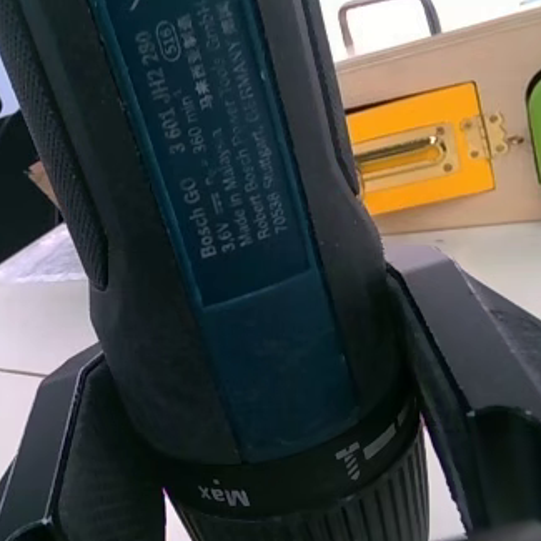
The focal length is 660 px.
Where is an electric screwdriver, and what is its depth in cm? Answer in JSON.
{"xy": [158, 29], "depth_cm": 5.8}
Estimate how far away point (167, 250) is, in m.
0.063
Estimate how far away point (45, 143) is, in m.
0.065
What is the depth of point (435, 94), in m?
0.392
